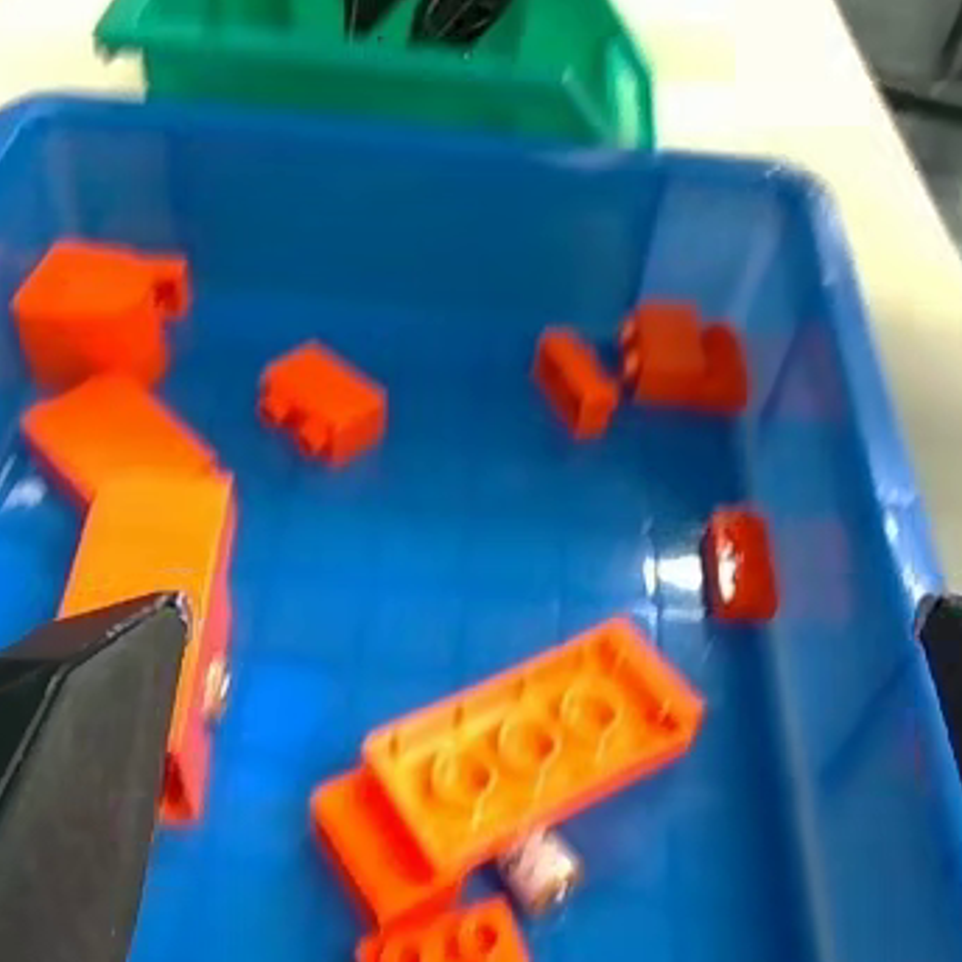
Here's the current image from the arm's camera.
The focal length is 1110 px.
In camera coordinates, the long orange block at (x=487, y=767) has a depth of 8 inches.
